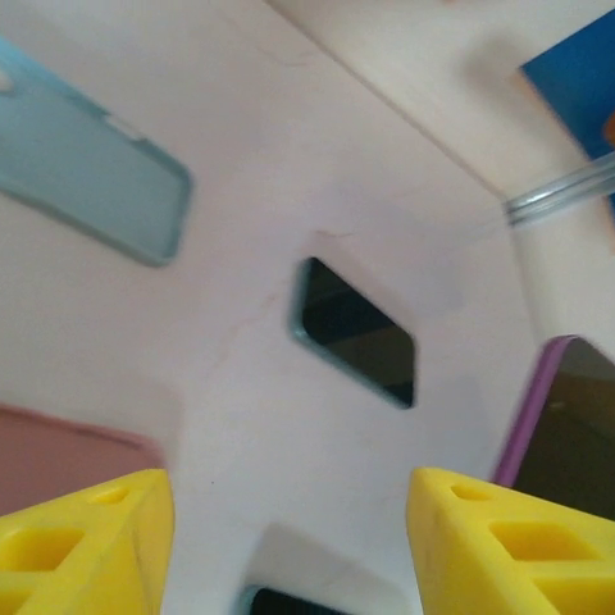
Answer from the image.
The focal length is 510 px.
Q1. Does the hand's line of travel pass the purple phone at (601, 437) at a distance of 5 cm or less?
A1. Nope

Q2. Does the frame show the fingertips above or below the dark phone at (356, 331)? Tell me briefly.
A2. The fingertips appear below the dark phone at (356, 331) in the frame.

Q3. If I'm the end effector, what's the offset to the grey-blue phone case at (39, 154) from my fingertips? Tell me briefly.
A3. 12.6 cm left, 3.2 cm up and 19.2 cm forward.

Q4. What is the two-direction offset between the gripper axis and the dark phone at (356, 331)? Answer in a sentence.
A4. To line the gripper up with the dark phone at (356, 331) in its own frame, it should move 5.4 cm right and 11.3 cm down.

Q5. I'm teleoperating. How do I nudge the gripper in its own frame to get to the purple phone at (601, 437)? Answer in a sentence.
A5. Shift 10.7 cm right, 4.2 cm down and 6.6 cm forward.

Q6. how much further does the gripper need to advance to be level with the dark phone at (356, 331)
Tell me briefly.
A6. Still 27.3 cm.

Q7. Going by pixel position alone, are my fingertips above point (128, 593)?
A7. Yep.

